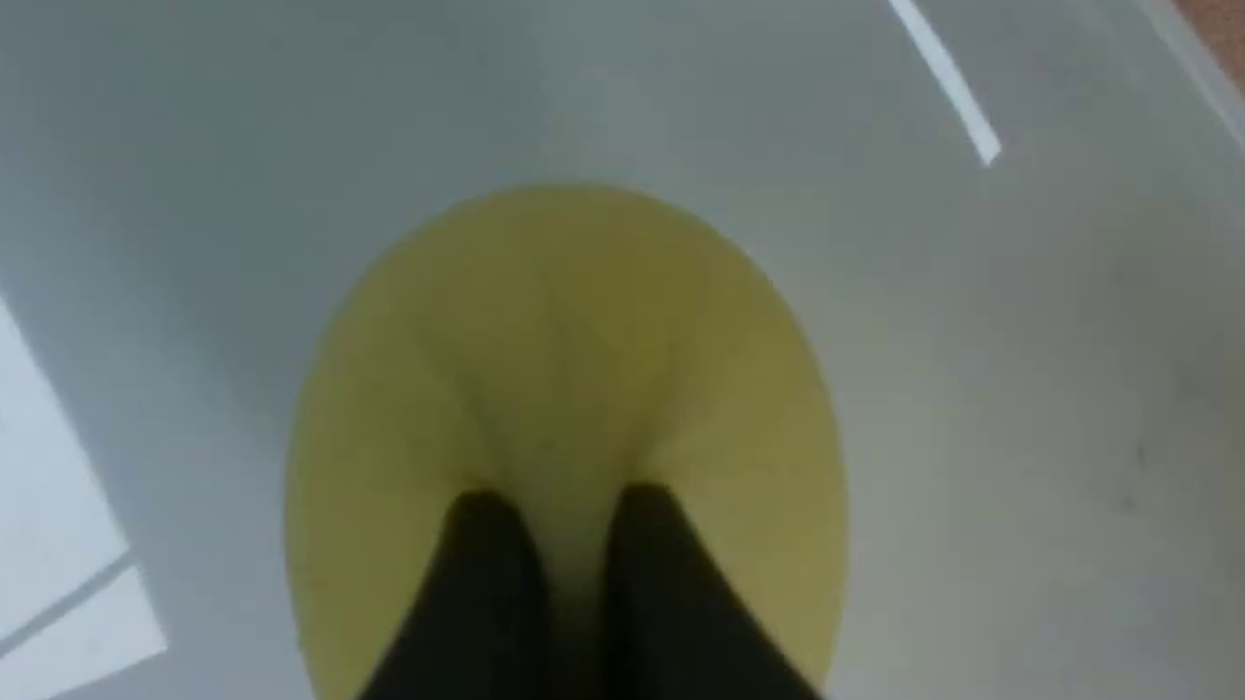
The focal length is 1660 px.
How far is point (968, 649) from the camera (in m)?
0.159
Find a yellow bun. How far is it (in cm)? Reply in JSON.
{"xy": [562, 359], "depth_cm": 12.0}
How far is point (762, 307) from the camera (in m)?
0.130
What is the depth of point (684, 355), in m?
0.123
